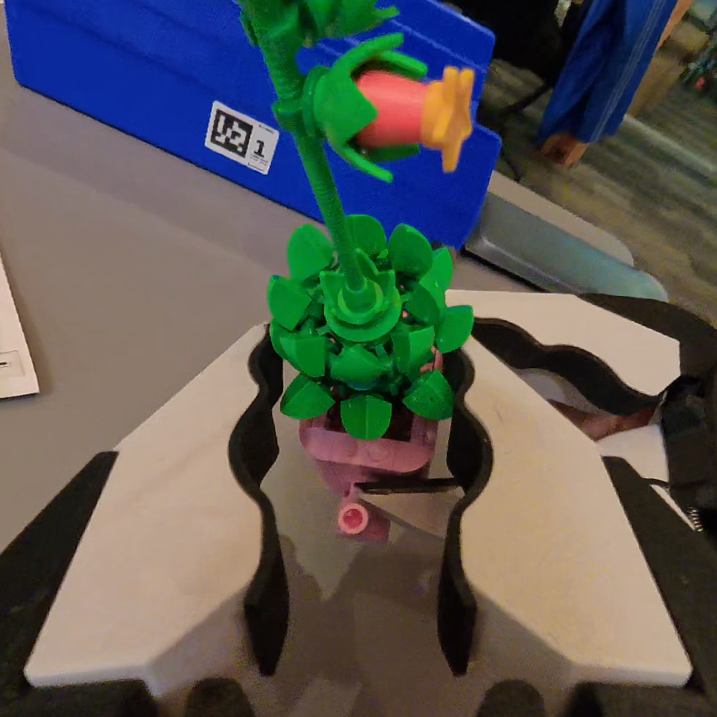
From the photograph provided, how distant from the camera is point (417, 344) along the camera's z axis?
4.32 inches

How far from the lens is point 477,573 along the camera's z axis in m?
0.071

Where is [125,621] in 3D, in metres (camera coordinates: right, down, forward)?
(-0.027, 0.031, 0.066)

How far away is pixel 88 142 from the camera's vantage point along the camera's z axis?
13.61 inches

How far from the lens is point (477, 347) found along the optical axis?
0.402ft

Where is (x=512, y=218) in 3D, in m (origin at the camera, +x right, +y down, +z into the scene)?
(0.131, -0.114, 0.486)

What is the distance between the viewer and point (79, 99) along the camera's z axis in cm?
35.5

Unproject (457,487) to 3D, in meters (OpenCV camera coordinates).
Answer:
(0.026, 0.034, 0.146)

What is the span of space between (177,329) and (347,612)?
15.0 cm

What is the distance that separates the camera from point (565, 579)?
0.231 feet

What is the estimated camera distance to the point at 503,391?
4.25 inches

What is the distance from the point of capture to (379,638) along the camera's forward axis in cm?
21.2

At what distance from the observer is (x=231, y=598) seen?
69mm
